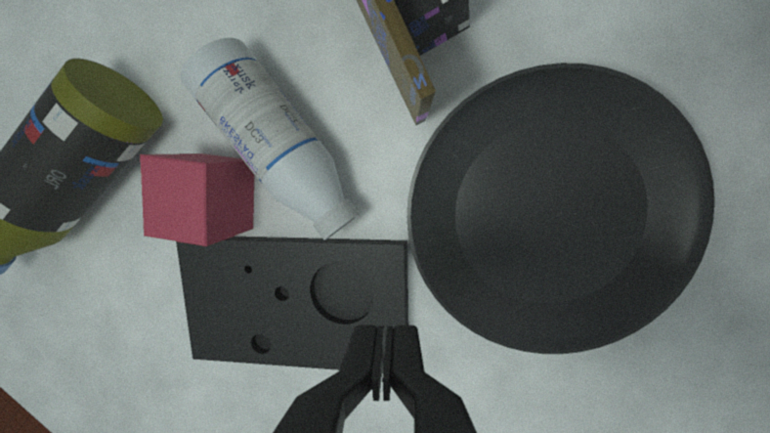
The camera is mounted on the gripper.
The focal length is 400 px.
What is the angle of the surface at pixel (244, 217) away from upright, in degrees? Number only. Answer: 0
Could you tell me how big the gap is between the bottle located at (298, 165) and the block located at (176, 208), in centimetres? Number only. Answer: 0.7
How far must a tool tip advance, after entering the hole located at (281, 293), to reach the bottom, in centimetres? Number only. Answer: 1.0
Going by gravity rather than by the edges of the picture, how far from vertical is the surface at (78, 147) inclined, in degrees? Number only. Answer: 52
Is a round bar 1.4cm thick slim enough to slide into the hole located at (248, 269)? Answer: No
